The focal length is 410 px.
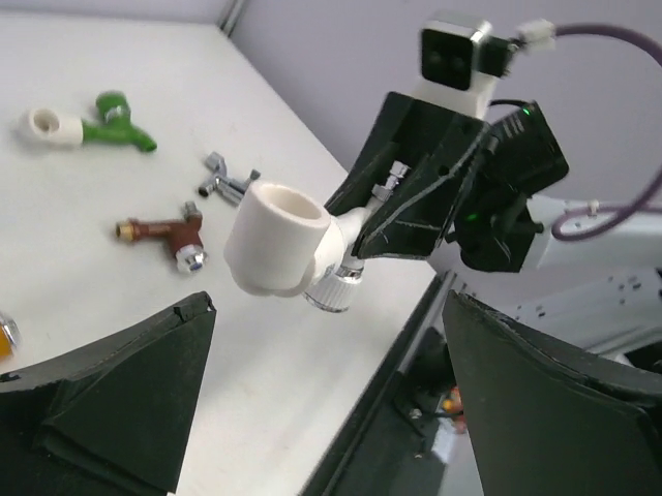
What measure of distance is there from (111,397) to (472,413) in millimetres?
97

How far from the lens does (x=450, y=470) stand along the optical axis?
1.873 ft

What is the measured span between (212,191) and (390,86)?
42.5 centimetres

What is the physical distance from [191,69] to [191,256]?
16.86 inches

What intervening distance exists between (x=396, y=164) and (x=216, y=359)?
0.986 feet

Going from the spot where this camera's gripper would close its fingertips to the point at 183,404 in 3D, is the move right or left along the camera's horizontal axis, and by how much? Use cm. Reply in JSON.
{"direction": "left", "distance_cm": 4.2}

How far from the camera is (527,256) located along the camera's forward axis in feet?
1.280

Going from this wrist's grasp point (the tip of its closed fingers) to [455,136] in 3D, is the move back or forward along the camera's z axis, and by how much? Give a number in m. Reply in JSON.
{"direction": "forward", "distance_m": 0.119}

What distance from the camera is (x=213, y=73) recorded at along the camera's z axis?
2.472 ft

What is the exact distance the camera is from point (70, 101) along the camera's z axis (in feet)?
1.713

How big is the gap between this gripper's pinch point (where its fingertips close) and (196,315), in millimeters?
47

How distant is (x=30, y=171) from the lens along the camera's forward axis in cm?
43.9

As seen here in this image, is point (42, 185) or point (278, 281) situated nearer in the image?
point (278, 281)

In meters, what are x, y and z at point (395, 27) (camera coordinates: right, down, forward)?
(0.114, -0.417, 0.740)

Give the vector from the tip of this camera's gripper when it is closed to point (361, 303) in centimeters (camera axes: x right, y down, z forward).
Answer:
(4.7, 6.2, 50.7)

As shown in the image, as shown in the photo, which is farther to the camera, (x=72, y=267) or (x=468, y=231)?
(x=72, y=267)

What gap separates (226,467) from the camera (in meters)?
0.397

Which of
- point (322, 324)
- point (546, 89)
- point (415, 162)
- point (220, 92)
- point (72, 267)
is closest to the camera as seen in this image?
point (415, 162)

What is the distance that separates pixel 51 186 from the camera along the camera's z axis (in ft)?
1.453

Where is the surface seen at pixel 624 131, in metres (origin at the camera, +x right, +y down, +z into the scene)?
(0.468, -0.197, 0.646)

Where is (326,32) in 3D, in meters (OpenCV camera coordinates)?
(-0.014, -0.441, 0.802)

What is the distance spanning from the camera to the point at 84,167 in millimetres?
481

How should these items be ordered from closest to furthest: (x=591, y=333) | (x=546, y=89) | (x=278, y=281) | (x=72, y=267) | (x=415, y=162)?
(x=278, y=281)
(x=415, y=162)
(x=72, y=267)
(x=591, y=333)
(x=546, y=89)

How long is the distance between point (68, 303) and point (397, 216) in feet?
1.095

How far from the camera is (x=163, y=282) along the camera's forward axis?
46.4 centimetres

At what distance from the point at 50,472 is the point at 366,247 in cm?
19.3

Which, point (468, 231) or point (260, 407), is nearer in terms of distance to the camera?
point (468, 231)
